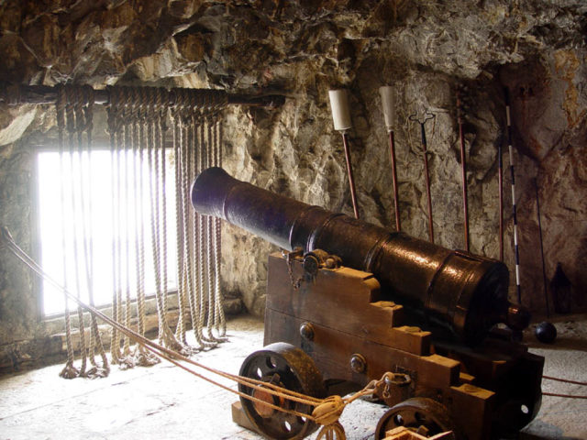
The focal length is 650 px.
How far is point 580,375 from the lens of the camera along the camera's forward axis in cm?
413

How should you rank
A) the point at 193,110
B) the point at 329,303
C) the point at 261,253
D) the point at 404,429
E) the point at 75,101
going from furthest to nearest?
the point at 261,253 → the point at 193,110 → the point at 75,101 → the point at 329,303 → the point at 404,429

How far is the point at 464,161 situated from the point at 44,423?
3.43 metres

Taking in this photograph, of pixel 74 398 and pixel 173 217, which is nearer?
pixel 74 398

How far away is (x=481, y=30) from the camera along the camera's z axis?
179 inches

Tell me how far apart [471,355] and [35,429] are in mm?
2443

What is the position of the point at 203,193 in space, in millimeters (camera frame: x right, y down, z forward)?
(-573, -166, 4102)

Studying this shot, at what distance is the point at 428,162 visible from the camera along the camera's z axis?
17.3 ft

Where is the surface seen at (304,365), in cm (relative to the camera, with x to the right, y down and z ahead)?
(5, 72, 322)

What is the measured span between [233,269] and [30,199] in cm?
187

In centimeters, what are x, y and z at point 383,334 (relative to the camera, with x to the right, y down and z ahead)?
(43, 55, 310)

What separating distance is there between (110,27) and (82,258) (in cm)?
207

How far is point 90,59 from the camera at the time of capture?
4121mm

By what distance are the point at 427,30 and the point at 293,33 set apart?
97 centimetres

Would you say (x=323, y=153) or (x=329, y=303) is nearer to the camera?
(x=329, y=303)

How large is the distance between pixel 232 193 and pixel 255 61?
1.46 meters

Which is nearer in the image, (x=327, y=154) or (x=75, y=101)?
(x=75, y=101)

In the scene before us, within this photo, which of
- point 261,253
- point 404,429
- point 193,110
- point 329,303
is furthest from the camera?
point 261,253

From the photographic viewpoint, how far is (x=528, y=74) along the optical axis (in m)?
5.08

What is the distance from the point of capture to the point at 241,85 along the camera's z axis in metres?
5.08

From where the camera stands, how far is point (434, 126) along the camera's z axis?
518 centimetres

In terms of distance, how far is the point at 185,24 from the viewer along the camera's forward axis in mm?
4289

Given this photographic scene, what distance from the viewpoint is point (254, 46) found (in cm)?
488
